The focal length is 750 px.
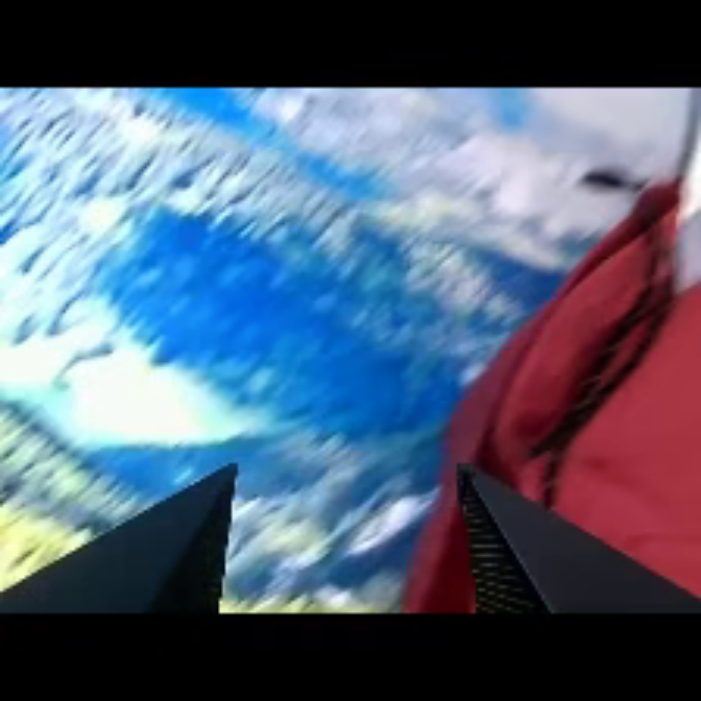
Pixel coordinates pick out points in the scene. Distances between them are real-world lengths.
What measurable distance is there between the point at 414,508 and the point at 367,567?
3.8cm

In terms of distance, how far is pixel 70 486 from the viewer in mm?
311

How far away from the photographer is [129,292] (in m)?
0.324

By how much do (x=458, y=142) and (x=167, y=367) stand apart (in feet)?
0.634

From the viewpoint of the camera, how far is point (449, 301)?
1.281 ft

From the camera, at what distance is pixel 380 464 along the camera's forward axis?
37.3 cm

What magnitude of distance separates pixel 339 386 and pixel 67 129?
0.166 meters

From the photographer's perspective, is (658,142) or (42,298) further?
(658,142)

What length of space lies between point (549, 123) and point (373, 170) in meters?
0.120

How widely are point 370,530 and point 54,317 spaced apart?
0.178m

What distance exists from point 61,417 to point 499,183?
25.4 cm

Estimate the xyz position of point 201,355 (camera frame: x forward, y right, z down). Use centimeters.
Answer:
(33.6, -5.6, -0.4)

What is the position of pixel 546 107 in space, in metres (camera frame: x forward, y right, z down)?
(0.422, 0.123, -0.144)

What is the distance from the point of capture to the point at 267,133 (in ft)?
1.153

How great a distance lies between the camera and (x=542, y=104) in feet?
1.382

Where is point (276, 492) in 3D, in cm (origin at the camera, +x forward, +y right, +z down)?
(35.0, -2.4, 6.0)

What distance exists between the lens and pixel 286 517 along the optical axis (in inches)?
13.84

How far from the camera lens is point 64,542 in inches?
12.15

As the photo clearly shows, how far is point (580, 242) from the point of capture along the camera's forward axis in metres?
0.429
